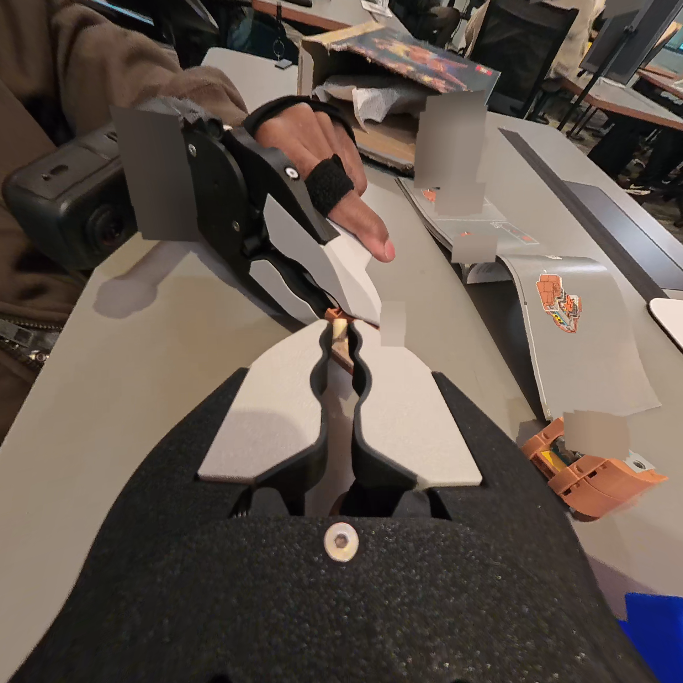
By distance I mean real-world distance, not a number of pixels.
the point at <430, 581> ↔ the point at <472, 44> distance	255 centimetres.
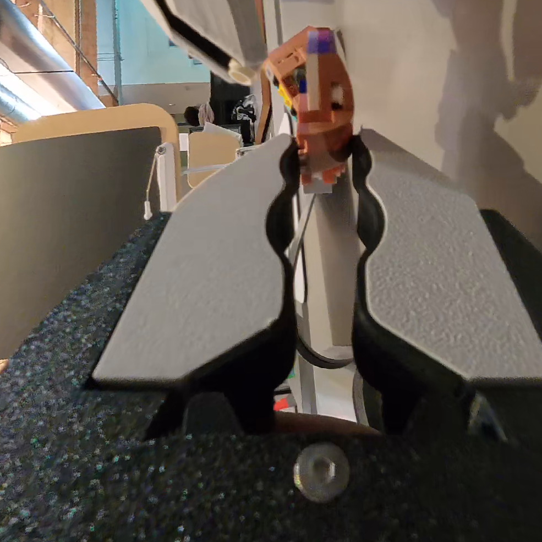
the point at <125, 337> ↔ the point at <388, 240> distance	5 centimetres.
